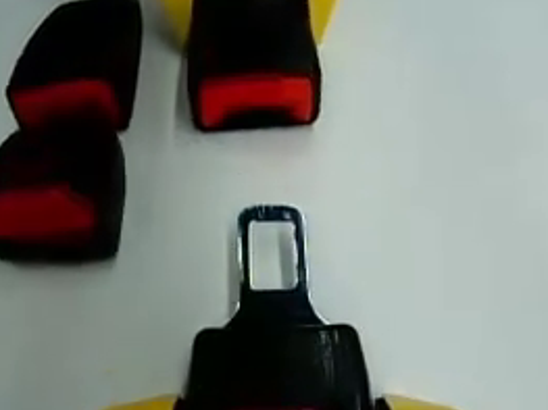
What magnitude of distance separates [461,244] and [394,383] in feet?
0.194

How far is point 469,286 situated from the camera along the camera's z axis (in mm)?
148

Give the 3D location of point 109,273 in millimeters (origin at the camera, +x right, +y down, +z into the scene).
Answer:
(-57, 24, 144)

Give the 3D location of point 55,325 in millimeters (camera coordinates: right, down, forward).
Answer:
(-74, 41, 133)

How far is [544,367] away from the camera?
0.433 ft

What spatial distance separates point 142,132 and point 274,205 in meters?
0.065

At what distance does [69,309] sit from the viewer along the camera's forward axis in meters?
0.137

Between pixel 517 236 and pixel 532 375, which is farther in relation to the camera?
pixel 517 236

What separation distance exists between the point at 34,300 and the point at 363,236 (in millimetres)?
120

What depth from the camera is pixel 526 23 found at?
0.767 ft

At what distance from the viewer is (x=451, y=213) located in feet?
0.533

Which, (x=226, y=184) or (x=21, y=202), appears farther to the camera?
(x=226, y=184)

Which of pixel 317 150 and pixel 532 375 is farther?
pixel 317 150

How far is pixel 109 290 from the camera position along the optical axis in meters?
0.141

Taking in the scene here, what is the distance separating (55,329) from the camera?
0.436 feet

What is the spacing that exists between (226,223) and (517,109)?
6.11 inches

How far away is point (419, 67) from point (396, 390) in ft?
0.495

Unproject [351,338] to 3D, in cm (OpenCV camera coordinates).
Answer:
(2.2, 3.8, 12.1)

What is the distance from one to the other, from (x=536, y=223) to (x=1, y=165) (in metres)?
0.205

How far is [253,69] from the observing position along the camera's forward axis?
15.2 centimetres

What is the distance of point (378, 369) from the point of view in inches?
5.19
